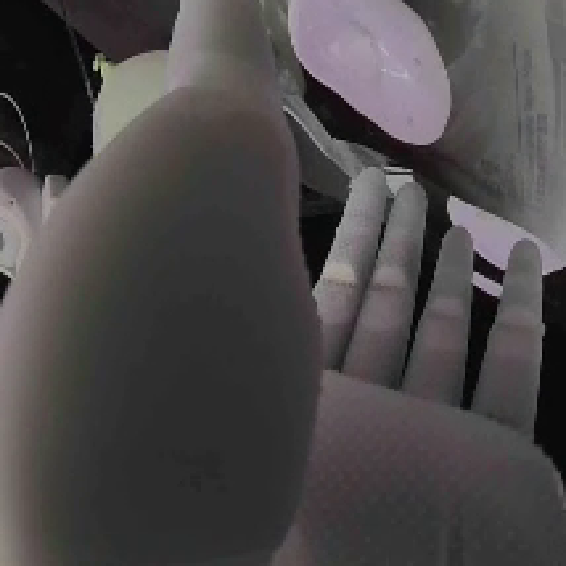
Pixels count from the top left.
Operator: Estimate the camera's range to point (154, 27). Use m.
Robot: ~0.328 metres.
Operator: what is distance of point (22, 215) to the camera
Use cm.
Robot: ~33.0 centimetres.
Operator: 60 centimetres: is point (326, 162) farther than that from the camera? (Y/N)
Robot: N.
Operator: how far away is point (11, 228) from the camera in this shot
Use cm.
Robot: ~33.7 centimetres.
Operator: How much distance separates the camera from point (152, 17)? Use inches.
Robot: ~12.0 inches.
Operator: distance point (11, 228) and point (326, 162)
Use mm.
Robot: ~362 millimetres.
